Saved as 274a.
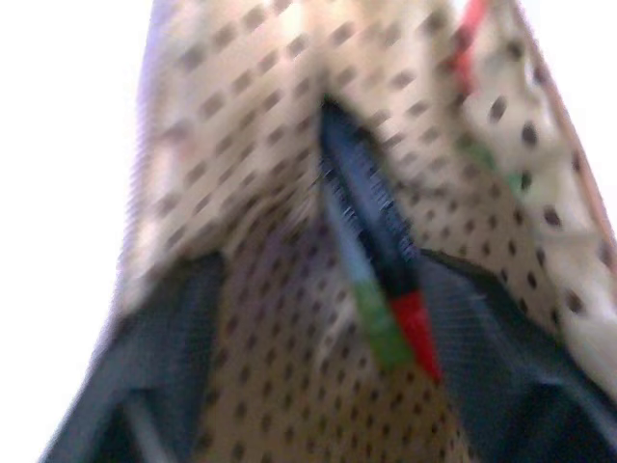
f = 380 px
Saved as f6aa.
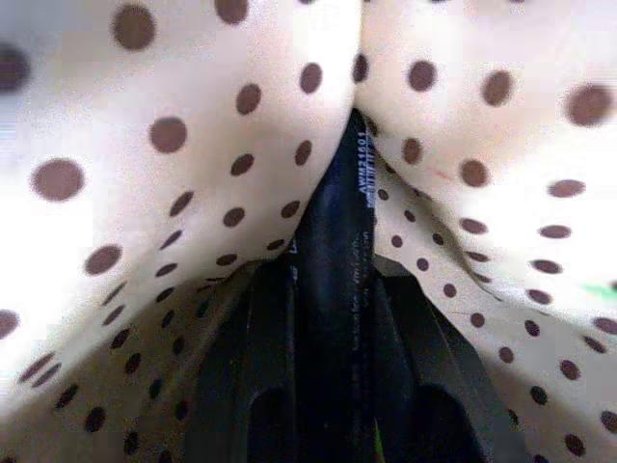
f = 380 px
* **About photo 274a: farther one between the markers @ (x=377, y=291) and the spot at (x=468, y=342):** markers @ (x=377, y=291)
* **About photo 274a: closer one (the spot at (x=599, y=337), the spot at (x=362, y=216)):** spot at (x=599, y=337)
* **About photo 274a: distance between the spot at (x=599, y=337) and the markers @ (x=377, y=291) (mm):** 58
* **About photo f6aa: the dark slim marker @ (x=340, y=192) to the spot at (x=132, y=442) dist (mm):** 69
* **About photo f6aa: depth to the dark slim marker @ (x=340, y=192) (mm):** 75
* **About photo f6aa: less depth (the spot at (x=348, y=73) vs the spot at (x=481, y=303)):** spot at (x=348, y=73)
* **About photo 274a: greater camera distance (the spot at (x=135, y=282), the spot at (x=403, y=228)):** spot at (x=403, y=228)
